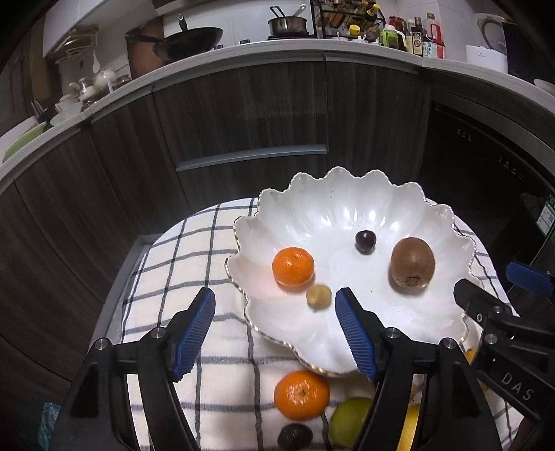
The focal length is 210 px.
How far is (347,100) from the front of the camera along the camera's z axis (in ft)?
1.926

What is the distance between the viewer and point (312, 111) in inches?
24.64

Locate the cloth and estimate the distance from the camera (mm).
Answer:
[173, 264], 299 mm

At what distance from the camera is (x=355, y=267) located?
25.4cm

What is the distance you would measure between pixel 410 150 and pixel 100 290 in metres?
1.441

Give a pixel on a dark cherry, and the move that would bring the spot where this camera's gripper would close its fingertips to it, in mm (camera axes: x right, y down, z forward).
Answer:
[365,241], offset (116, -28, 127)

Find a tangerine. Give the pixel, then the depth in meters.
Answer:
(293,266), 0.222 meters

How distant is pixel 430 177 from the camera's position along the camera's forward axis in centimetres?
64.3

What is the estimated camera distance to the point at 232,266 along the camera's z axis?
201 mm

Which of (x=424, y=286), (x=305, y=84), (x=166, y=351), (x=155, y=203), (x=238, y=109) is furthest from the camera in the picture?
(x=155, y=203)

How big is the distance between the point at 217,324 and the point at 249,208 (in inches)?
8.61

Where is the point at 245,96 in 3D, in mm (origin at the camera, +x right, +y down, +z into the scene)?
(-98, -459, 591)

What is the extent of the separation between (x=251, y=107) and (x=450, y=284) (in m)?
0.714

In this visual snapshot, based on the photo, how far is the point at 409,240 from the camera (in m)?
0.211

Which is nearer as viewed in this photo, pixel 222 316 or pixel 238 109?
pixel 222 316

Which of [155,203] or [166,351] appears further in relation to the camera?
[155,203]

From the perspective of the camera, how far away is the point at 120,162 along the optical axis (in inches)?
28.02

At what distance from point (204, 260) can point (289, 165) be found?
1.893 ft

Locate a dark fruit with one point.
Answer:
[295, 438]

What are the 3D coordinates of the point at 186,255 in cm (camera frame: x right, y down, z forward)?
(-13.6, 3.0, 31.0)

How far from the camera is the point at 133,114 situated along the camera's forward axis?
1.902 feet

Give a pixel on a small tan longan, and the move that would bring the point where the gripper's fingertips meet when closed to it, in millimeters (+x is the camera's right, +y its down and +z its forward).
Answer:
(318, 296), offset (46, 28, 83)

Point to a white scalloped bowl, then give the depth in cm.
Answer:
(347, 212), 31.4 cm
